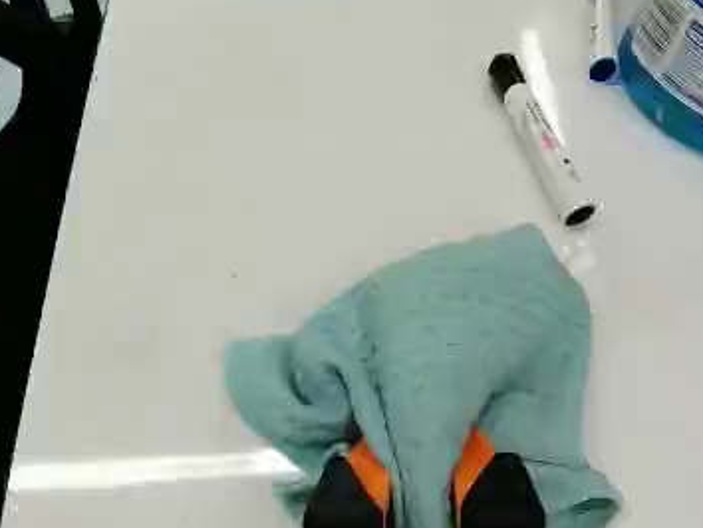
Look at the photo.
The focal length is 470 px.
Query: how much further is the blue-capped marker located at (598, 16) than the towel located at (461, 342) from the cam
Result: 17.8 cm.
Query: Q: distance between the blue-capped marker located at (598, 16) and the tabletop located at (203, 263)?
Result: 28.5 cm.
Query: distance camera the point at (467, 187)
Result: 27.2 cm.
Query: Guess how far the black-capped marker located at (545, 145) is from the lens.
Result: 26.9 cm.
